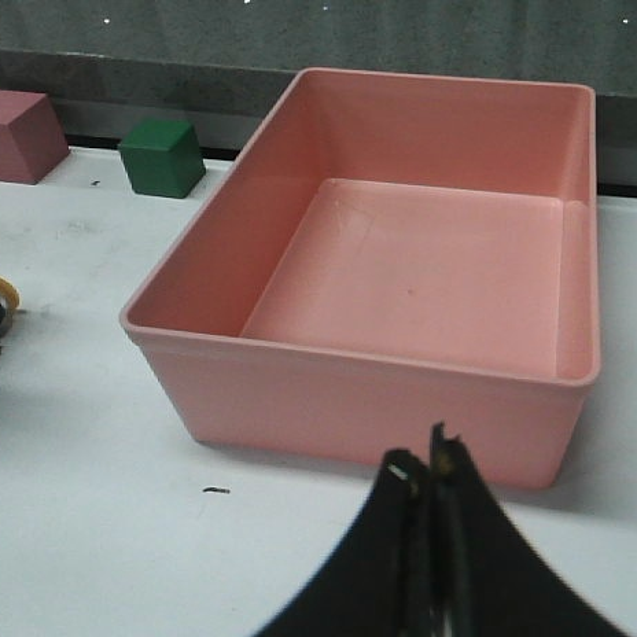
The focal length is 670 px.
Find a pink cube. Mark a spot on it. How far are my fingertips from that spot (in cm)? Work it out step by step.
Where the fingertips would meet: at (431, 499), depth ≈ 11.7 cm
Pink cube: at (24, 143), depth ≈ 60.4 cm
Forward = object depth − fingertip depth = 60.4 − 11.7 = 48.7 cm
Right of the fingertips ≈ -34.8 cm
Down from the fingertips ≈ -18.2 cm
Total distance = √(forward² + right² + down²) = √(48.7² + (-34.8)² + (-18.2)²) = 62.6 cm
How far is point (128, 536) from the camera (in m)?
0.371
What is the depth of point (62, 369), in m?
0.460
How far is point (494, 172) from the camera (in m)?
0.588
